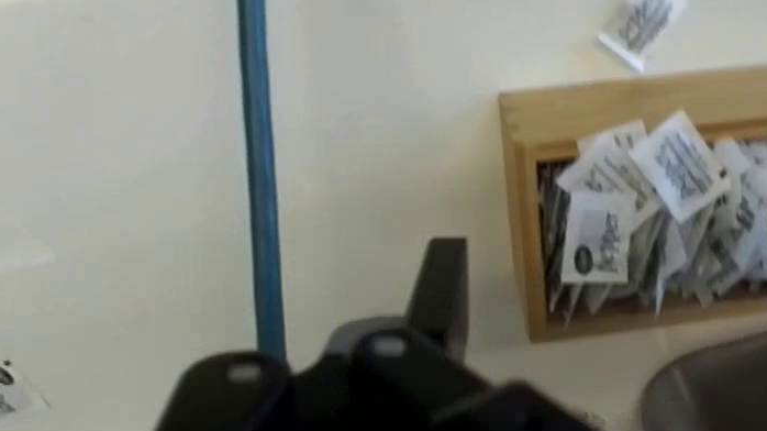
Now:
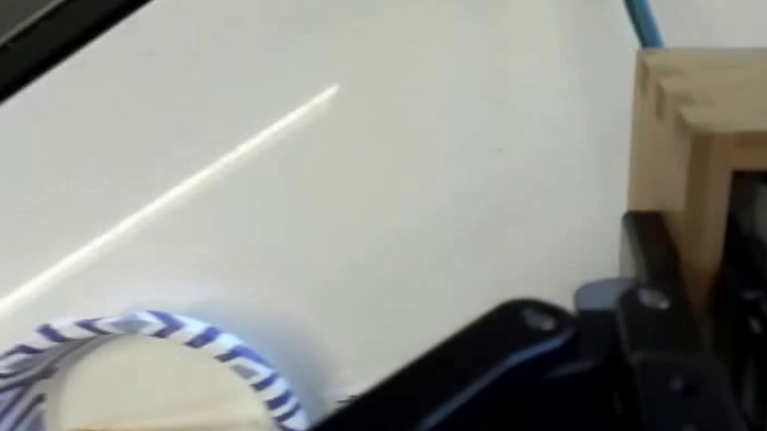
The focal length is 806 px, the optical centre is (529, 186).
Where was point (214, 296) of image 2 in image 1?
out of view
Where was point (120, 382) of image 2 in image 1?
out of view
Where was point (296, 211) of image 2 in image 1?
out of view
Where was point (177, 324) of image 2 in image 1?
out of view
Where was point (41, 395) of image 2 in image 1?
out of view
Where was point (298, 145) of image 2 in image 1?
out of view
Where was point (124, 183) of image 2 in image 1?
out of view
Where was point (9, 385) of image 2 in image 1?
out of view
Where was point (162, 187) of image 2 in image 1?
out of view
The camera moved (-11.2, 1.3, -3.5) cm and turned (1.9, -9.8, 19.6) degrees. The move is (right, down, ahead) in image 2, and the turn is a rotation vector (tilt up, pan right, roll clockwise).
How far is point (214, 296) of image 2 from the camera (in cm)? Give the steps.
Same point in image 1: out of view, so can't triangulate
Depth ≈ 37.9 cm
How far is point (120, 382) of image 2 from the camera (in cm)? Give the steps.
Same point in image 1: out of view, so can't triangulate
Depth ≈ 38.7 cm
